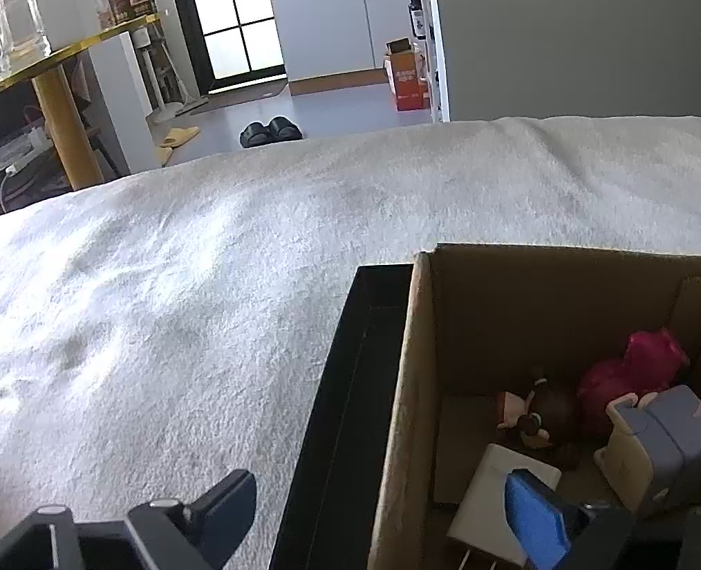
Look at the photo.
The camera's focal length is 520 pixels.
**Question:** dist the bed near (195, 282) to the white plug near (492, 510)? Use mm. Return JSON.
**Answer:** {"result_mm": 350}

**Question:** dist point (160, 59) to point (106, 239)? Use mm. Return JSON.
**Answer:** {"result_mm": 2814}

**Question:** dist the pink toy near (634, 369) to point (411, 141)? Use mm. Return JSON.
**Answer:** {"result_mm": 496}

**Question:** dist the grey-blue block near (665, 448) to the black tray near (350, 379)? Use mm. Return JSON.
**Answer:** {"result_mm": 180}

**Question:** dist point (259, 224) to point (590, 469)? Use mm. Return JSON.
**Answer:** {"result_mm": 412}

